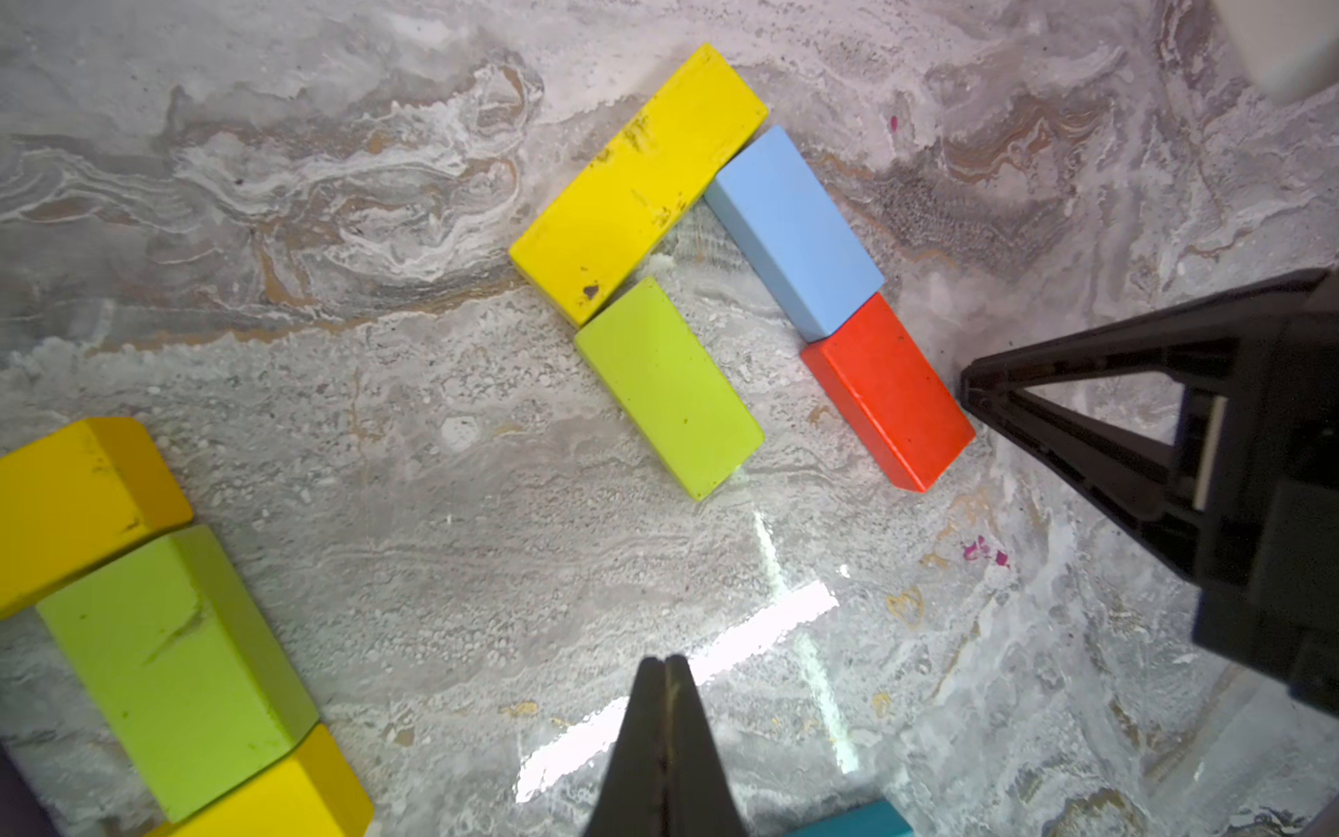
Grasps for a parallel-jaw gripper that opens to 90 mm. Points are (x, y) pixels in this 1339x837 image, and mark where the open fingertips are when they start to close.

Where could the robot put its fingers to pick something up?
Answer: [[612, 462], [734, 349]]

